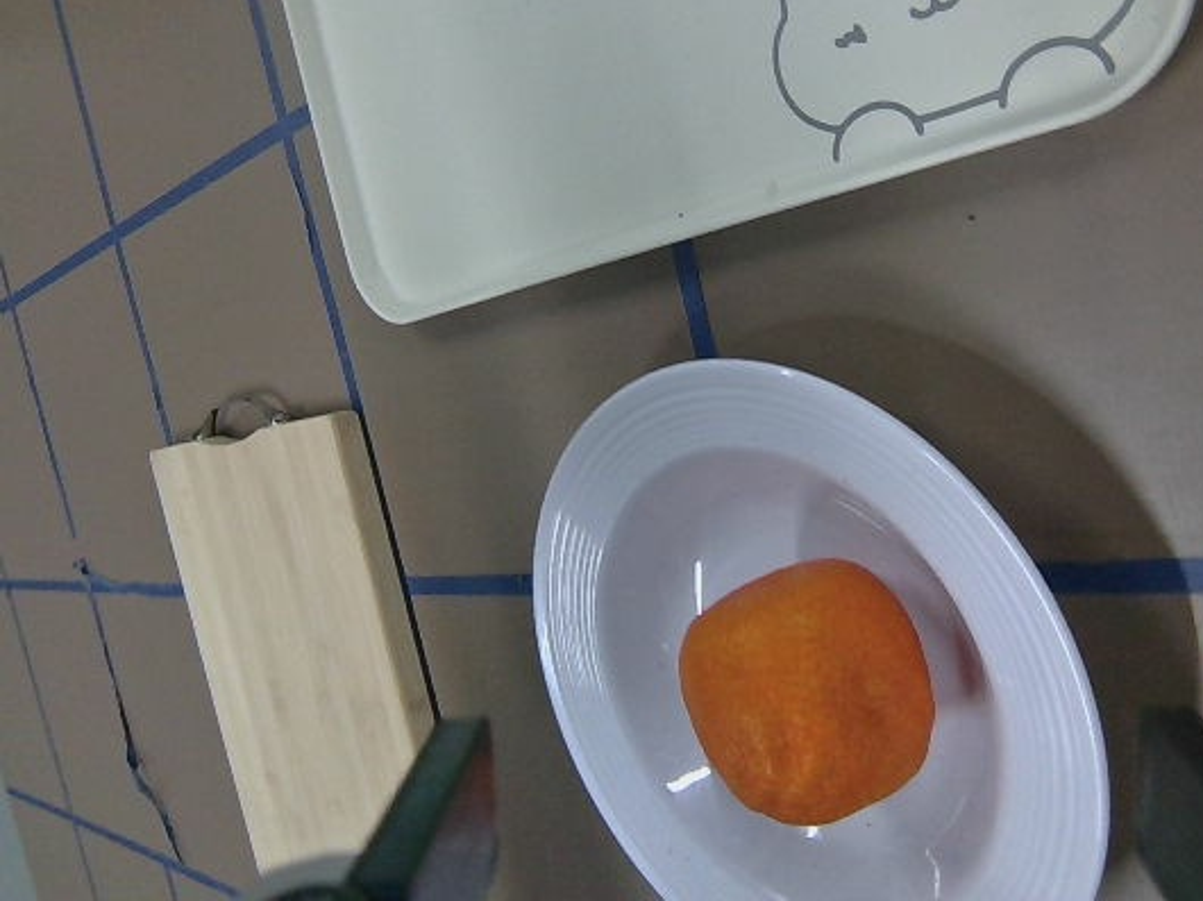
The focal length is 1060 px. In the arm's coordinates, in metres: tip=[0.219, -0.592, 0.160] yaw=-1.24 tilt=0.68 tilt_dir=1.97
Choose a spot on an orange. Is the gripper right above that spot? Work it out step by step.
Orange: at (804, 668)
Going straight down, the gripper lands at: (1149, 495)
Gap right in the picture ~ -0.071 m
Gap up in the picture ~ -0.046 m
Picture right, in the arm's axes = (cos(yaw), sin(yaw)) = (cos(-1.24), sin(-1.24)) = (0.325, -0.946)
Picture up, in the arm's axes = (-sin(yaw), cos(yaw)) = (0.946, 0.325)
Move = gap right * picture right + gap up * picture up = -0.071 * (0.325, -0.946) + (-0.046) * (0.946, 0.325) = (-0.067, 0.052) m
New position = tip + move = (0.219, -0.592) + (-0.067, 0.052) = (0.152, -0.540) m
Distance to move = sqrt((-0.067)**2 + 0.052**2) = 0.085 m
Lined up (within 0.02 m)? 0.085 >= 0.02, so no
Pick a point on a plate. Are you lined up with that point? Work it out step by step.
Plate: at (722, 470)
Going straight down, the gripper lands at: (1149, 495)
Gap right in the picture ~ -0.128 m
Gap up in the picture ~ -0.007 m (measured parallel to the ground, though from here the point appears above the landing spot)
Picture right, in the arm's axes = (cos(yaw), sin(yaw)) = (cos(-1.24), sin(-1.24)) = (0.325, -0.946)
Picture up, in the arm's axes = (-sin(yaw), cos(yaw)) = (0.946, 0.325)
Move = gap right * picture right + gap up * picture up = -0.128 * (0.325, -0.946) + (-0.007) * (0.946, 0.325) = (-0.048, 0.119) m
New position = tip + move = (0.219, -0.592) + (-0.048, 0.119) = (0.171, -0.473) m
Distance to move = sqrt((-0.048)**2 + 0.119**2) = 0.128 m
Lined up (within 0.02 m)? 0.128 >= 0.02, so no
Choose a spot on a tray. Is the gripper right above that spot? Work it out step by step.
Tray: at (586, 44)
Going straight down, the gripper lands at: (1149, 495)
Gap right in the picture ~ -0.200 m
Gap up in the picture ~ 0.136 m
Picture right, in the arm's axes = (cos(yaw), sin(yaw)) = (cos(-1.24), sin(-1.24)) = (0.325, -0.946)
Picture up, in the arm's axes = (-sin(yaw), cos(yaw)) = (0.946, 0.325)
Move = gap right * picture right + gap up * picture up = -0.200 * (0.325, -0.946) + 0.136 * (0.946, 0.325) = (0.064, 0.233) m
New position = tip + move = (0.219, -0.592) + (0.064, 0.233) = (0.283, -0.359) m
Distance to move = sqrt(0.064**2 + 0.233**2) = 0.242 m
Lined up (within 0.02 m)? 0.242 >= 0.02, so no
